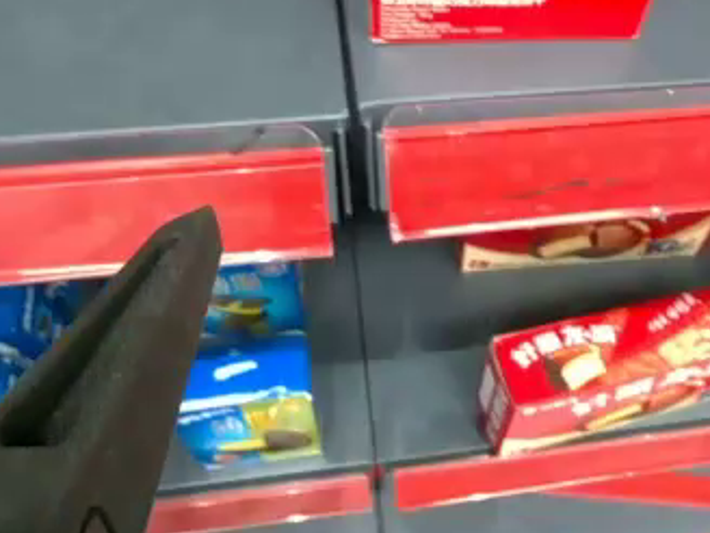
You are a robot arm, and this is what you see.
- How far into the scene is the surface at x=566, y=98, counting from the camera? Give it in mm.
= 226
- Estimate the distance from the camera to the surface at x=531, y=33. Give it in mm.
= 233
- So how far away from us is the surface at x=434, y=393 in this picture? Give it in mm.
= 598
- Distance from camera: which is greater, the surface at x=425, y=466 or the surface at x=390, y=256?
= surface at x=390, y=256
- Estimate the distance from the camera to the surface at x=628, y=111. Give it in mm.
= 225
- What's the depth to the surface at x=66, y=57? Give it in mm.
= 248
